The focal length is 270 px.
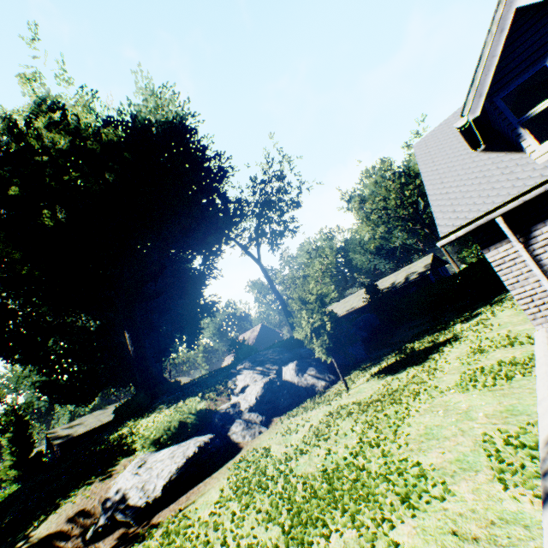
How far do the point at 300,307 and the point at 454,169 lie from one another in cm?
774

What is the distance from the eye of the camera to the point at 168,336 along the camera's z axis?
4244 centimetres

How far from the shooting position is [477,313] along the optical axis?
14.9 meters

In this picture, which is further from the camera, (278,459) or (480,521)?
(278,459)

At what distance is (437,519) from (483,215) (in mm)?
5611

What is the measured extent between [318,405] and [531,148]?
34.1ft

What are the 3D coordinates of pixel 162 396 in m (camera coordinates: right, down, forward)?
(-8.90, 9.71, 21.81)

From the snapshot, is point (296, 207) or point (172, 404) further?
point (296, 207)

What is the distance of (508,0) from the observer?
5.27m

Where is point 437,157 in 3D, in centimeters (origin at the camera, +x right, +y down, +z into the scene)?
(549, -393, 922)

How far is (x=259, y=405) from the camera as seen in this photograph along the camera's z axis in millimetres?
12758

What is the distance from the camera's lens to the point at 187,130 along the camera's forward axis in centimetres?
2148

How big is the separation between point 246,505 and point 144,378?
18.3 meters

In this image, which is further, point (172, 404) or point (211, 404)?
point (172, 404)

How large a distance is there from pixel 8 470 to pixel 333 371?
67.3 m

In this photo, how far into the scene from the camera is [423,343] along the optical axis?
14023mm

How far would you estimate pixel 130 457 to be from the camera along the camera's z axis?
36.1 ft

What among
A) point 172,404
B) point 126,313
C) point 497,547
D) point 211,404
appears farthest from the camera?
point 126,313

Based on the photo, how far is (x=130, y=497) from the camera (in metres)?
8.39

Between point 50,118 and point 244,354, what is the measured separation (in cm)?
1950

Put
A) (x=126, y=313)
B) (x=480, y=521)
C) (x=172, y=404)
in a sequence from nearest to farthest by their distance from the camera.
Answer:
1. (x=480, y=521)
2. (x=172, y=404)
3. (x=126, y=313)

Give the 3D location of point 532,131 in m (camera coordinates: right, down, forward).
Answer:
(10.49, -5.79, 11.13)

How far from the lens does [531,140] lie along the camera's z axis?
5.63 m
